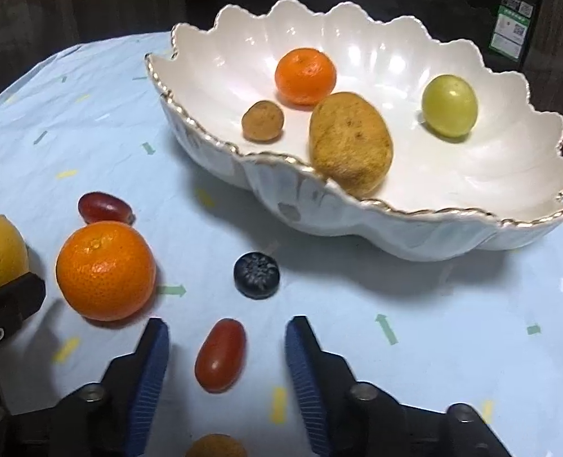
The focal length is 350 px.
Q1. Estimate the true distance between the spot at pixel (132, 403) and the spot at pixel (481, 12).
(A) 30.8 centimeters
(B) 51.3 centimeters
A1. (B) 51.3 centimeters

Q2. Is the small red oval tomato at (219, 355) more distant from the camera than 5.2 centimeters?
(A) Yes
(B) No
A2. (A) Yes

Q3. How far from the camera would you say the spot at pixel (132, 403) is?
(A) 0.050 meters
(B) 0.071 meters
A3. (B) 0.071 meters

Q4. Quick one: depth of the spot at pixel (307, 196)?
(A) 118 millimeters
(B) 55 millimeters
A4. (A) 118 millimeters

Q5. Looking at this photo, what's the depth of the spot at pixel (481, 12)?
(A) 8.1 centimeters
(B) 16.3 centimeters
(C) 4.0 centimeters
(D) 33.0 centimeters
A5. (D) 33.0 centimeters

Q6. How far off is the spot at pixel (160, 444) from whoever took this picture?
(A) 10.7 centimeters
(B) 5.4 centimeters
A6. (A) 10.7 centimeters

